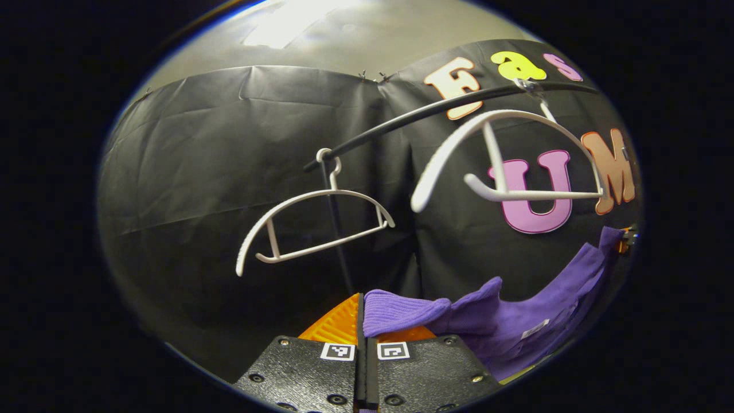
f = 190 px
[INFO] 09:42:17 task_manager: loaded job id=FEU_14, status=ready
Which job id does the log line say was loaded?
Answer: FEU_14
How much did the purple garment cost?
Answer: Can't tell from the photo
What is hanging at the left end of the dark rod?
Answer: A white clothes hanger
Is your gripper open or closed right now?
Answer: It looks closed, with its jaws together.
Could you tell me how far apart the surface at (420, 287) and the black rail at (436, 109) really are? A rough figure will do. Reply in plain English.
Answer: I get 81cm.
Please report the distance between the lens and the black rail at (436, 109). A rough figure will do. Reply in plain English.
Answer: Its depth is about 20cm.
